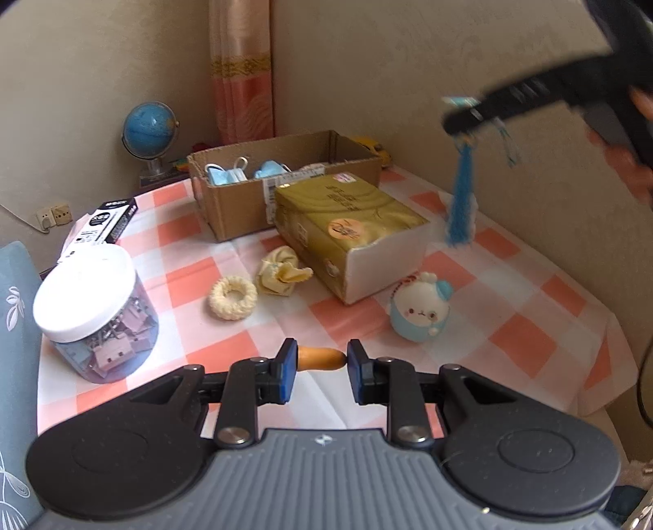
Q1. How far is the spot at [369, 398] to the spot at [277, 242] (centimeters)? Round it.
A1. 25

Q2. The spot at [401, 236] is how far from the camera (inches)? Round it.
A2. 10

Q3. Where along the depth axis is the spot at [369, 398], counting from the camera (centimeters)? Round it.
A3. 10

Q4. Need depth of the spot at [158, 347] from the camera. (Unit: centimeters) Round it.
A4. 22

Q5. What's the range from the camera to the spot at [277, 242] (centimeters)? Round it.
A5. 33

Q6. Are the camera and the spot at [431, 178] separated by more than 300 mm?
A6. yes

